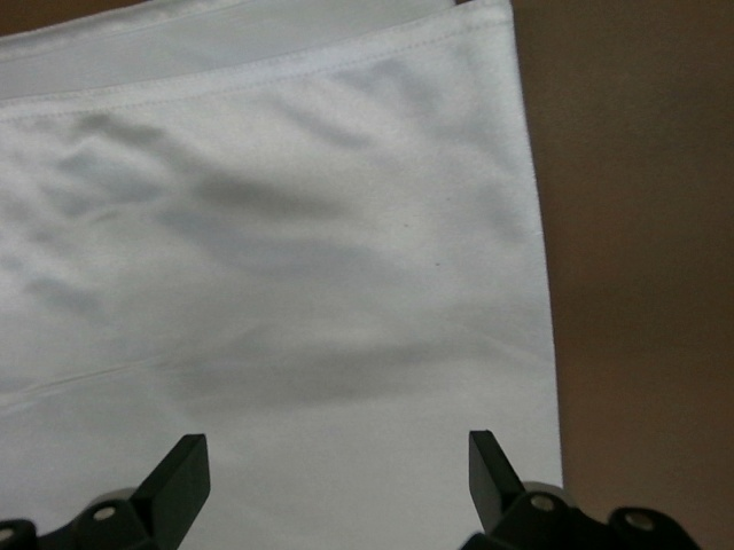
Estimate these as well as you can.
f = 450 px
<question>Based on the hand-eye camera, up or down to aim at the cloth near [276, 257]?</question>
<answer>Going by the hand-eye camera, the hand must shift toward the cloth near [276, 257] up.</answer>
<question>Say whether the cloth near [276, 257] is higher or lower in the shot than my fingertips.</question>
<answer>In the shot, the cloth near [276, 257] appears higher than the fingertips.</answer>
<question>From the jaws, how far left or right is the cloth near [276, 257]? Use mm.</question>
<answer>Relative to the jaws, the side-to-side position of the cloth near [276, 257] is 35 mm left.</answer>
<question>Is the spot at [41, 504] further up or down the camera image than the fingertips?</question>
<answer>The spot at [41, 504] is further down in the camera image.</answer>
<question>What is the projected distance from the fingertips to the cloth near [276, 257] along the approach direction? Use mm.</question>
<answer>The axial distance from the jaws to the cloth near [276, 257] is 67 mm.</answer>
